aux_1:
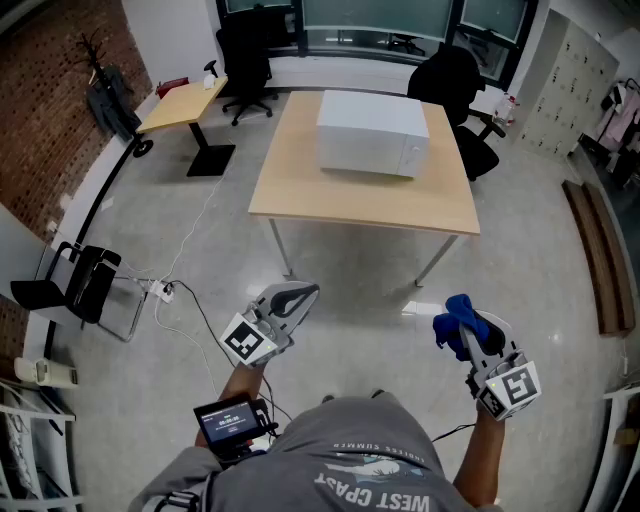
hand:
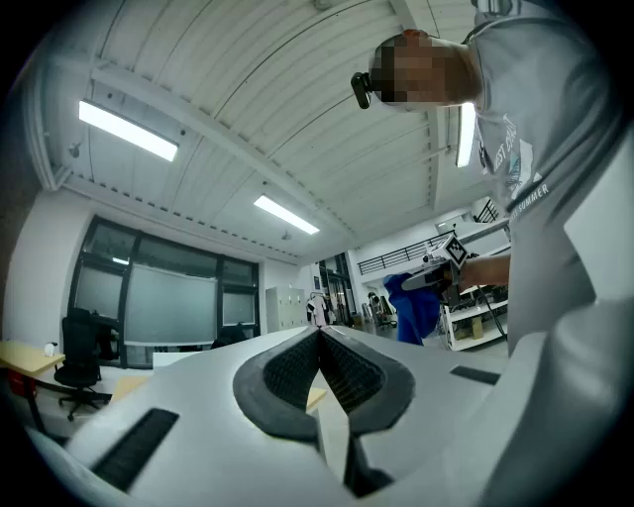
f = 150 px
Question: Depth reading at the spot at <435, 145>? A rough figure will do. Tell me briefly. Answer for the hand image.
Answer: It's 1.5 m away.

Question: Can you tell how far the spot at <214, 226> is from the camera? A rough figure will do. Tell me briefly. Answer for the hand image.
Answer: Around 2.6 m.

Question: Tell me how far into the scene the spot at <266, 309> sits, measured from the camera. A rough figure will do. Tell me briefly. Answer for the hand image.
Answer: It's 3.1 m away.

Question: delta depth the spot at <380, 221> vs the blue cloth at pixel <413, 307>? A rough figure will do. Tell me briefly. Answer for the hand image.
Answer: 3.1 m more distance.

